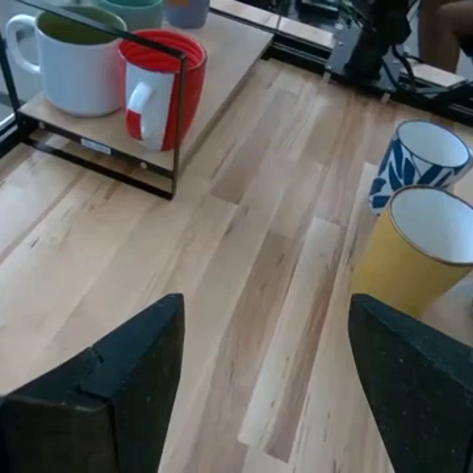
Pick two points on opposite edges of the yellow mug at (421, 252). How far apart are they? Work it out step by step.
Physical size ~ 8.6 cm
Edges: (373, 229), (466, 275)
Size in pixels = sqrt((466 - 373)**2 + (275 - 229)**2) = 104 px
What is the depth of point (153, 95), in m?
0.403
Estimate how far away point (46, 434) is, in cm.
4.0
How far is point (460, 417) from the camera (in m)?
0.065
